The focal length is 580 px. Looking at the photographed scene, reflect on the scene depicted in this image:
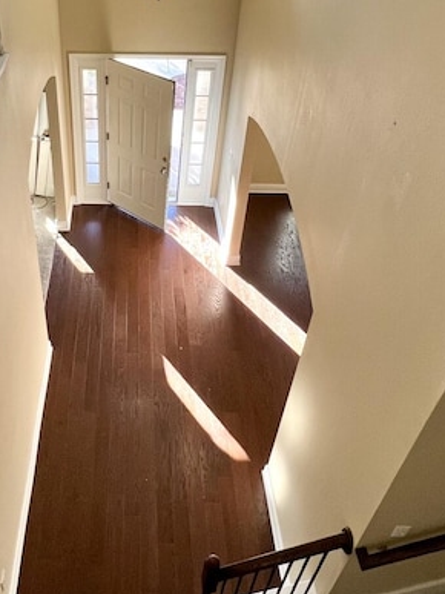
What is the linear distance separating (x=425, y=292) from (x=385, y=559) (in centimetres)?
134

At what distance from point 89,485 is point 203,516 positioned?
31.7 inches

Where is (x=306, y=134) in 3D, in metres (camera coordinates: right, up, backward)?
(0.49, 0.98, -3.39)

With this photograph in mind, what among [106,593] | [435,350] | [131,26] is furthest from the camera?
[131,26]

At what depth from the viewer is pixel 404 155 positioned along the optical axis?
7.15 feet

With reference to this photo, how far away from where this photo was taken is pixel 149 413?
15.6ft

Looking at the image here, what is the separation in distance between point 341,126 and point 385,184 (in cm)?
59

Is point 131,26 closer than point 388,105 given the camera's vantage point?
No

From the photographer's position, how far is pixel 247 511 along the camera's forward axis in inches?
173

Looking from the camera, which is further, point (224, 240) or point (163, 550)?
point (224, 240)

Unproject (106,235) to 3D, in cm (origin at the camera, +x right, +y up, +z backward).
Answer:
(-127, 69, -619)

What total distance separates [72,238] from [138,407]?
7.21 feet

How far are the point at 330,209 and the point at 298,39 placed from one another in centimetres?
120

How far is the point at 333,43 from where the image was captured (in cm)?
284

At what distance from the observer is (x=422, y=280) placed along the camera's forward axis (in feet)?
6.96

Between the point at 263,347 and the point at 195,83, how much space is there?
2.76 metres

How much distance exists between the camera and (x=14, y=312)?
11.6 feet

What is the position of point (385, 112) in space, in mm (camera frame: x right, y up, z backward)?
(640, 741, -2298)

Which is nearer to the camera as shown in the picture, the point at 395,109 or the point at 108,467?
the point at 395,109

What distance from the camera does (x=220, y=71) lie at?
5.69 meters

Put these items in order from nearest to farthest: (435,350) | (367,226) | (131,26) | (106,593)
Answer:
(435,350) → (367,226) → (106,593) → (131,26)

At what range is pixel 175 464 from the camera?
4.53 metres

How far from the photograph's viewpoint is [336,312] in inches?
120
